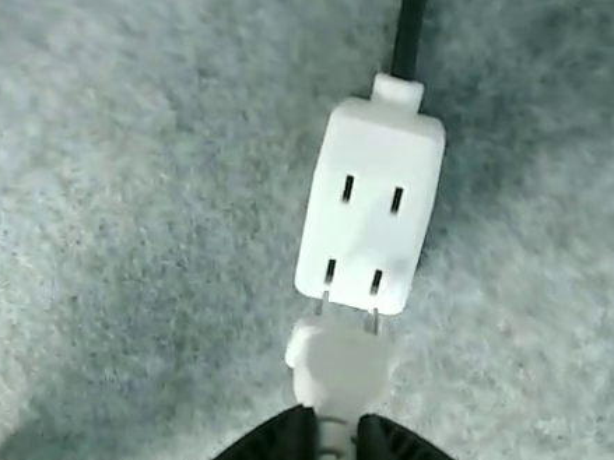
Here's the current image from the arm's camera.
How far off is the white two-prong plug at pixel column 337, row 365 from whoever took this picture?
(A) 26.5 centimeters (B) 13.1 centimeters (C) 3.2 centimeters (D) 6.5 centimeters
B
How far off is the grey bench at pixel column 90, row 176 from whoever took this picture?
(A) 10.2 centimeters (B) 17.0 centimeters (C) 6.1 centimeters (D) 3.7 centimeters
B
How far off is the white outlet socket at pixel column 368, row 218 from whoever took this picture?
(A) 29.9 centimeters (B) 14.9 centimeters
B
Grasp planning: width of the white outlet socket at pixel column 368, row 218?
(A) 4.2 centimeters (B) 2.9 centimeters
B
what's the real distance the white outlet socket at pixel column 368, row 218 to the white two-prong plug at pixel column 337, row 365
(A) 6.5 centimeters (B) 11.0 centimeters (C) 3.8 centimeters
C
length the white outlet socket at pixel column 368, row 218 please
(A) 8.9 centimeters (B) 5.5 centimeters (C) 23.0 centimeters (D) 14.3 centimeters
B
